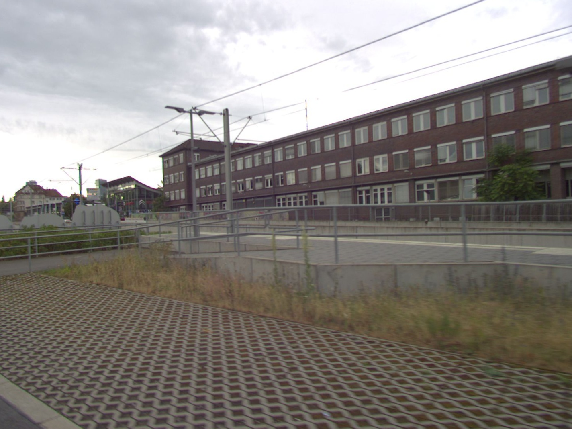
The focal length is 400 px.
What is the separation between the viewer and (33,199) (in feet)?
241

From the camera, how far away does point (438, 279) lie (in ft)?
20.4

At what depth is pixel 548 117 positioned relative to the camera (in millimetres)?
36777

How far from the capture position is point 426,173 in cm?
4507

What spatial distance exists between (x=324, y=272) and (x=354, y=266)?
18.2 inches

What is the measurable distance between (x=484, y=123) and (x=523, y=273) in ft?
127

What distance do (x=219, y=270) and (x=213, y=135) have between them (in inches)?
558

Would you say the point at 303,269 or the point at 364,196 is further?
the point at 364,196

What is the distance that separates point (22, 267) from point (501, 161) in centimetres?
3973

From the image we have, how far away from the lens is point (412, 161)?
46389 mm

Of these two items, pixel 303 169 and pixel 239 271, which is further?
pixel 303 169

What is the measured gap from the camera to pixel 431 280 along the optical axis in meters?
6.22

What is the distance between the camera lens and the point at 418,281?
245 inches

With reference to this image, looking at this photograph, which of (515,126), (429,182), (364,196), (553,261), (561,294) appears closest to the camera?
(561,294)

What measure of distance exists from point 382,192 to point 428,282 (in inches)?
1748

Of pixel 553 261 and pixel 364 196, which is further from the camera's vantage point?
pixel 364 196

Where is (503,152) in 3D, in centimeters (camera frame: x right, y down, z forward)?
(1922, -537, 3773)

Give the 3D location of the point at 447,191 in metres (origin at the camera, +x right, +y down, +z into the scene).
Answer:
(16.65, -2.31, 43.59)

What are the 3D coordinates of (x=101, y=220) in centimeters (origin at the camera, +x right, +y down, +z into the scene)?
(-863, 26, 1798)

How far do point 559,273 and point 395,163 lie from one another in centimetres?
4364

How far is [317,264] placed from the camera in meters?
6.38

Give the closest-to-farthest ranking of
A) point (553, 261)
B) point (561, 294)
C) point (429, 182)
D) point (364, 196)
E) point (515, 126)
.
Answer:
point (561, 294) < point (553, 261) < point (515, 126) < point (429, 182) < point (364, 196)

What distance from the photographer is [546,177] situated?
38.5 metres
